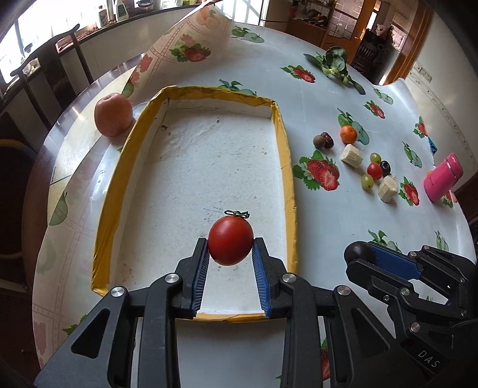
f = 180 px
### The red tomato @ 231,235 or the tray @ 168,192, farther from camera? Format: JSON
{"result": "tray"}

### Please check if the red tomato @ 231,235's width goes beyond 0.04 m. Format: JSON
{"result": false}

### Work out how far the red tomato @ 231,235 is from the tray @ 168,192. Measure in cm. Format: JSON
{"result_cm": 12.9}

